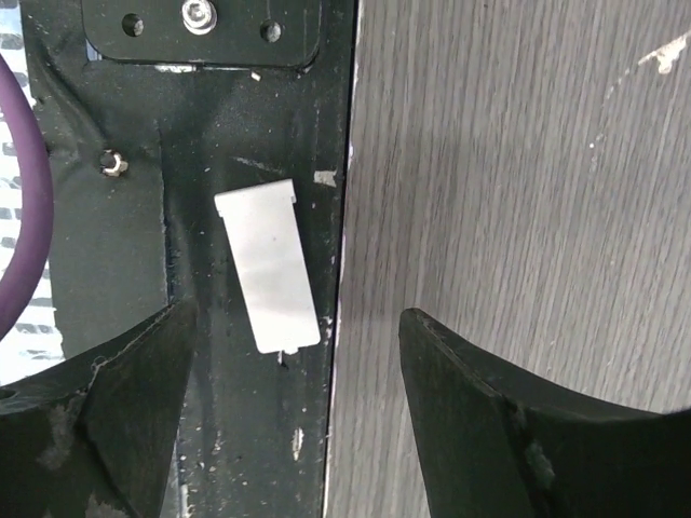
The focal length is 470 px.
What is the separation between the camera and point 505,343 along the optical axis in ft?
0.600

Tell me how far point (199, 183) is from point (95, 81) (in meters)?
0.044

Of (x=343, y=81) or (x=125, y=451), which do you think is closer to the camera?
(x=125, y=451)

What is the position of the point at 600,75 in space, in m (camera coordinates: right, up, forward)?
(0.081, 0.059, 0.156)

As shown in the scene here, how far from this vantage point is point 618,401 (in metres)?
0.195

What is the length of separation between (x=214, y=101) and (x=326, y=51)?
0.039m

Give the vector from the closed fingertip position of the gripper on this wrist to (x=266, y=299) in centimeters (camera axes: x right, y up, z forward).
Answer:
(-1.2, 0.3, 1.8)

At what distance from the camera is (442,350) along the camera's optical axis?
10.4 cm

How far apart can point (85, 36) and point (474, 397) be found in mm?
145

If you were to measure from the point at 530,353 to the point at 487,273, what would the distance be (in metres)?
0.039

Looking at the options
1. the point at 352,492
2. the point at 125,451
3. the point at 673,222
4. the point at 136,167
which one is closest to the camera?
the point at 125,451

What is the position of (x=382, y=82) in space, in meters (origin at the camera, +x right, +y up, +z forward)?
(0.012, 0.056, 0.151)

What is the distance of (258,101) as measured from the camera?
14.8 centimetres

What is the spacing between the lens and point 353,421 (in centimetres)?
18.8

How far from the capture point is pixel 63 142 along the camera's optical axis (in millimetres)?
143

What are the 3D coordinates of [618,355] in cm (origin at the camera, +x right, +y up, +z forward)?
(10.5, -3.7, 18.8)

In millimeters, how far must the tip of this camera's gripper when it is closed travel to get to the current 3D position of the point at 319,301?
23

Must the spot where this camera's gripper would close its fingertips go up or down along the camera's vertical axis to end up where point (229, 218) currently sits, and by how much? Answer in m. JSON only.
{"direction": "up", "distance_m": 0.031}

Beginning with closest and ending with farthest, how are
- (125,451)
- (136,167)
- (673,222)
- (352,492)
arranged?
1. (125,451)
2. (136,167)
3. (673,222)
4. (352,492)

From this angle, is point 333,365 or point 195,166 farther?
point 333,365

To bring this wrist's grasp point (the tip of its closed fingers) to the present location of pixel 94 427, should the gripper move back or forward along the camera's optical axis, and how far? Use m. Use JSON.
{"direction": "back", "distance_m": 0.075}

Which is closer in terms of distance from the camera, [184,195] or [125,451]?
[125,451]

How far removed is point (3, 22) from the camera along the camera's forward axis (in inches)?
5.23

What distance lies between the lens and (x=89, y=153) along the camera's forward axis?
14.5 centimetres

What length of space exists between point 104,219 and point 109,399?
0.300 ft

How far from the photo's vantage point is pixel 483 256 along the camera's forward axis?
17.1 cm

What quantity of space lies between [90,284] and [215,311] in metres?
0.045
